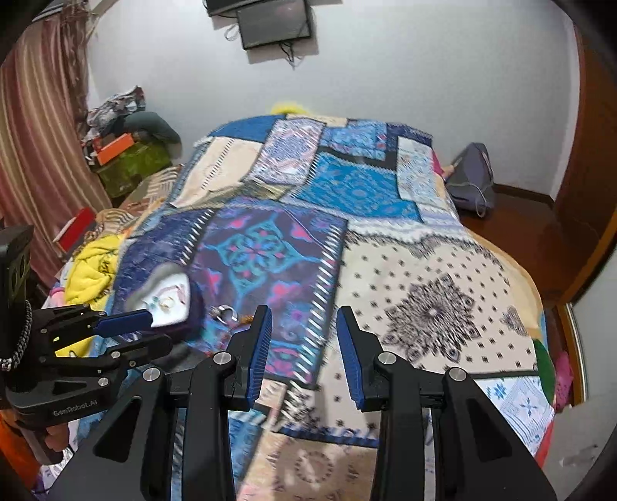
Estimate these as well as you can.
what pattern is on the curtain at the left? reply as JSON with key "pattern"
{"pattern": "vertical stripes"}

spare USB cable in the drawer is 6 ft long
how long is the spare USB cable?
6 ft

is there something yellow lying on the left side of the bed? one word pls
Yes

What's the camera's distance to the surface at (428, 111)? I need it in m.
1.067 meters.

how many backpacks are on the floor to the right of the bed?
just one

